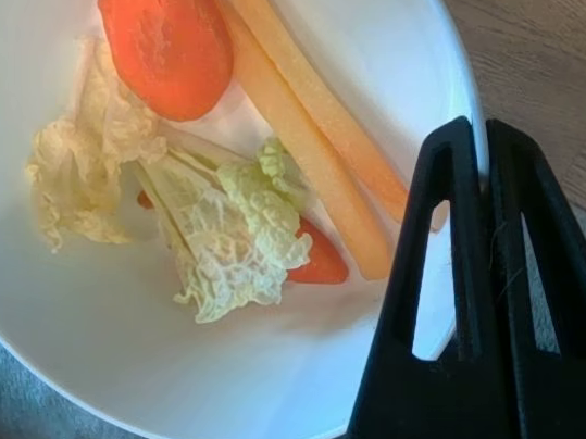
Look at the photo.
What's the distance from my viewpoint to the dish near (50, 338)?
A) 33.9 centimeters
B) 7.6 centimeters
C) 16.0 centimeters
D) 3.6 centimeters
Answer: C
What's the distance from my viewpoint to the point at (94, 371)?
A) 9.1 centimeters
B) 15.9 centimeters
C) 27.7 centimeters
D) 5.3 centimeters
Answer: B
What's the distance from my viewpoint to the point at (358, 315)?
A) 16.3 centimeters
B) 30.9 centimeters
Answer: A
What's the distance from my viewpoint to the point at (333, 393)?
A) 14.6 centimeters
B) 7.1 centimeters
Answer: A
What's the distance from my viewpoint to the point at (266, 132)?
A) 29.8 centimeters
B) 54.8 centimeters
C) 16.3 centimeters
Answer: C
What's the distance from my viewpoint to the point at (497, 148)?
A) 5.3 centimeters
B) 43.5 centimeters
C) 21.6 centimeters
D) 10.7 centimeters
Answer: D
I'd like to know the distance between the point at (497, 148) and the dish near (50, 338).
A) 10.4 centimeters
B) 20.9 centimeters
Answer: A
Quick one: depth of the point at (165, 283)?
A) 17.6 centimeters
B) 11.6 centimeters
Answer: A
